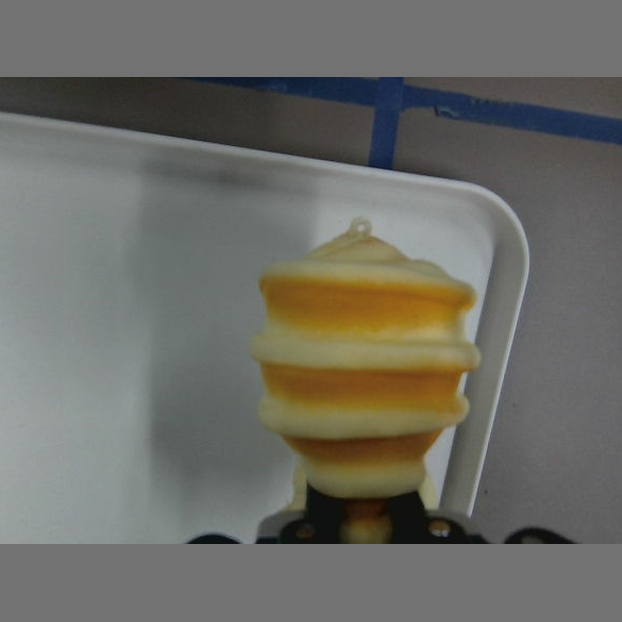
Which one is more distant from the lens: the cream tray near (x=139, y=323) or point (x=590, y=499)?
Point (x=590, y=499) sits farther back.
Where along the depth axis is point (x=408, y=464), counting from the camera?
Close to 0.129 metres.
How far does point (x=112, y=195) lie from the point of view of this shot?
It's about 0.193 metres away.
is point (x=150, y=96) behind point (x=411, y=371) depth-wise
Yes
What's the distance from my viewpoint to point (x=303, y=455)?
That's 0.130 metres.
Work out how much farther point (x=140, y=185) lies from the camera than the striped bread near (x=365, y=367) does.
Just about 0.070 metres.
